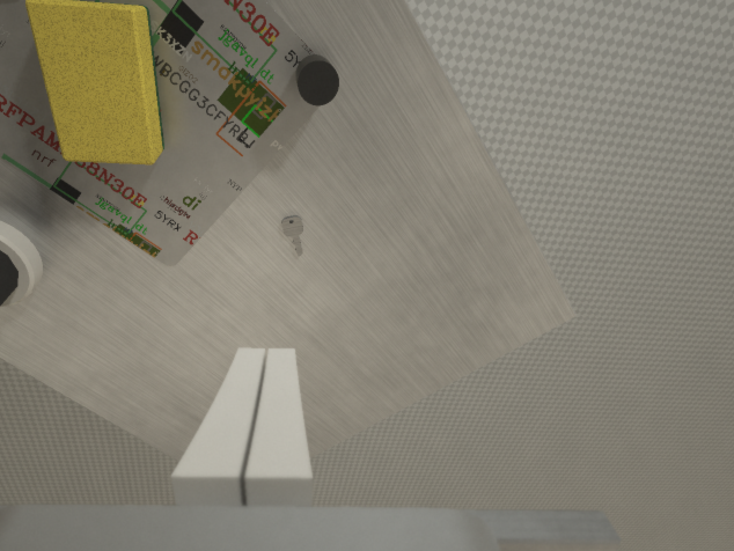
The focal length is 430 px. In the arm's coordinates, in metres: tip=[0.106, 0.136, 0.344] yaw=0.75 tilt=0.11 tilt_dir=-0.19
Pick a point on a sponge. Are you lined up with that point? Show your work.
Sponge: at (100, 79)
Spot straight below the gripper: (272, 119)
Offset right in the image ≈ -0.119 m
Offset up in the image ≈ 0.035 m
Image right, in the arm's axes = (cos(yaw), sin(yaw)) = (cos(0.75), sin(0.75)) = (0.732, 0.682)
Image up, in the arm's axes = (-sin(yaw), cos(yaw)) = (-0.682, 0.732)
Move = offset right · image right + offset up · image up = -0.119 · (0.732, 0.682) + 0.035 · (-0.682, 0.732) = (-0.111, -0.056) m
Goal = tip + move = (0.106, 0.136) + (-0.111, -0.056) = (-0.005, 0.080) m
Length of the move = √((-0.111)² + (-0.056)²) = 0.124 m
Lined up (within 0.02 m)? 0.124 ≥ 0.02, so no
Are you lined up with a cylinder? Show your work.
Cylinder: at (316, 80)
Spot straight below the gripper: (272, 119)
Offset right in the image ≈ 0.033 m
Offset up in the image ≈ 0.037 m
Image right, in the arm's axes = (cos(yaw), sin(yaw)) = (cos(0.75), sin(0.75)) = (0.732, 0.682)
Image up, in the arm's axes = (-sin(yaw), cos(yaw)) = (-0.682, 0.732)
Move = offset right · image right + offset up · image up = 0.033 · (0.732, 0.682) + 0.037 · (-0.682, 0.732) = (-0.001, 0.050) m
Goal = tip + move = (0.106, 0.136) + (-0.001, 0.050) = (0.105, 0.186) m
Length of the move = √((-0.001)² + 0.050²) = 0.050 m
Lined up (within 0.02 m)? 0.050 ≥ 0.02, so no
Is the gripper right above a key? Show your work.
Key: at (293, 230)
Spot straight below the gripper: (272, 119)
Offset right in the image ≈ 0.018 m
Offset up in the image ≈ -0.103 m
Image right, in the arm's axes = (cos(yaw), sin(yaw)) = (cos(0.75), sin(0.75)) = (0.732, 0.682)
Image up, in the arm's axes = (-sin(yaw), cos(yaw)) = (-0.682, 0.732)
Move = offset right · image right + offset up · image up = 0.018 · (0.732, 0.682) + (-0.103) · (-0.682, 0.732) = (0.083, -0.063) m
Goal = tip + move = (0.106, 0.136) + (0.083, -0.063) = (0.189, 0.073) m
Length of the move = √(0.083² + (-0.063)²) = 0.104 m
Lined up (within 0.02 m)? 0.104 ≥ 0.02, so no
